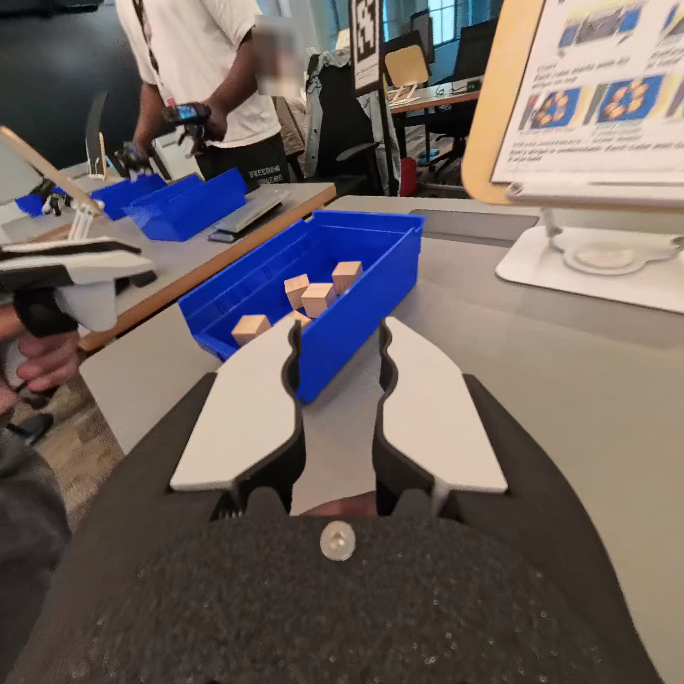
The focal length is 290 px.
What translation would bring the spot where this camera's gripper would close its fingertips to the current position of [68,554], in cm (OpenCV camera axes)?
(-4.8, 4.7, -9.3)

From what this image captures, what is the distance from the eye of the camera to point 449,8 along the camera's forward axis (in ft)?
15.050

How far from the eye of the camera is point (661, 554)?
187 mm

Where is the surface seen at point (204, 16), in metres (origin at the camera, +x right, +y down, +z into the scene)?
(-0.403, -0.955, 0.841)

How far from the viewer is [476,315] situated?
38.0 centimetres

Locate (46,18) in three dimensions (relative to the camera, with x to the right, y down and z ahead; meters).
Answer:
(-2.425, -2.656, 2.357)

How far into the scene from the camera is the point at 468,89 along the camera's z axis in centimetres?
185.3

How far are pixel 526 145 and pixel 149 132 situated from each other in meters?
1.351

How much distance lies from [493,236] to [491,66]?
242mm

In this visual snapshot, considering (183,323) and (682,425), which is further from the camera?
(183,323)

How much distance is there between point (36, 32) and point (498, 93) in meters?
4.036

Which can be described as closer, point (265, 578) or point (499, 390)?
point (265, 578)

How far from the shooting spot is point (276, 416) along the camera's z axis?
0.077 meters

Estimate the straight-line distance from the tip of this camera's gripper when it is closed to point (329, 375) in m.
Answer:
0.204

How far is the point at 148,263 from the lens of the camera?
0.237m

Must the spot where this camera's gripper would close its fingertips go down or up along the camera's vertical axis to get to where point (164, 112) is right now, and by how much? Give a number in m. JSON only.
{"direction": "up", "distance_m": 0.619}

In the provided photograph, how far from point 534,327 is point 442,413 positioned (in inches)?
13.13

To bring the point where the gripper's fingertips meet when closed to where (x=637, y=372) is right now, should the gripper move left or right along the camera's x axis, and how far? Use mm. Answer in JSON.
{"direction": "right", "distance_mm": 283}

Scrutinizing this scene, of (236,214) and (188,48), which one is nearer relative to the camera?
(236,214)

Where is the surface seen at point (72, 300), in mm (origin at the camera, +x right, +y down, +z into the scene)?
(-201, -31, 215)

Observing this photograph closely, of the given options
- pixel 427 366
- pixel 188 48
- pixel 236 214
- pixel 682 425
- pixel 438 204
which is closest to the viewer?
pixel 427 366

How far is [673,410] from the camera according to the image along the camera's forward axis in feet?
0.803

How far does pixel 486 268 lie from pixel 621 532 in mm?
350

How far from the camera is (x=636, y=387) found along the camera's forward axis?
266mm

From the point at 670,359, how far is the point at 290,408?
385 millimetres

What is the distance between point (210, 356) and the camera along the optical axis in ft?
1.454

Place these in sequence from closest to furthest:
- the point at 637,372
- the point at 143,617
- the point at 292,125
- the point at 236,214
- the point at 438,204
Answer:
the point at 143,617 < the point at 637,372 < the point at 438,204 < the point at 236,214 < the point at 292,125
